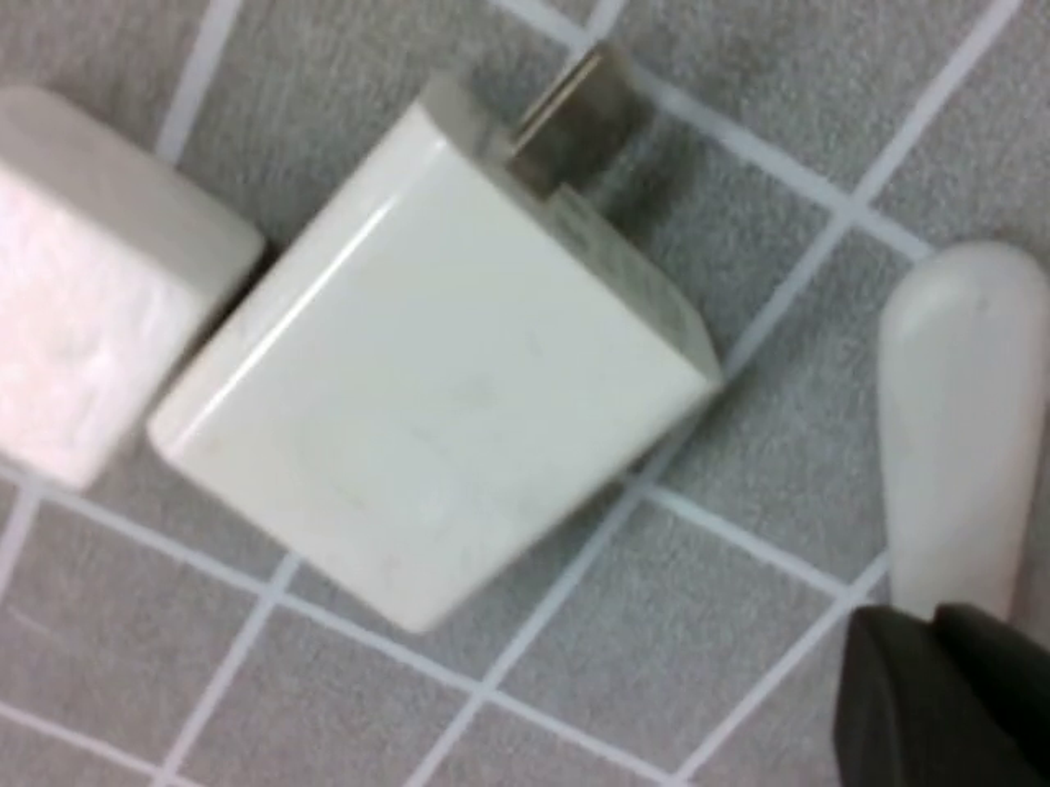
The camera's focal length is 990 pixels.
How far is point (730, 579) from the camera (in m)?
0.158
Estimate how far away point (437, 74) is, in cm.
12.3
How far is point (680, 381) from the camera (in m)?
0.111
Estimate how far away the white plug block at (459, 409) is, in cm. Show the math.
Actual size ≈ 4.4 cm
Edges: (288, 251), (570, 511)
Size in pixels = √((570 − 288)² + (511 − 251)²) = 384 px
Depth = focal length × actual size ÷ size in pixels = 990 × 4.4 ÷ 384 = 11.3 cm
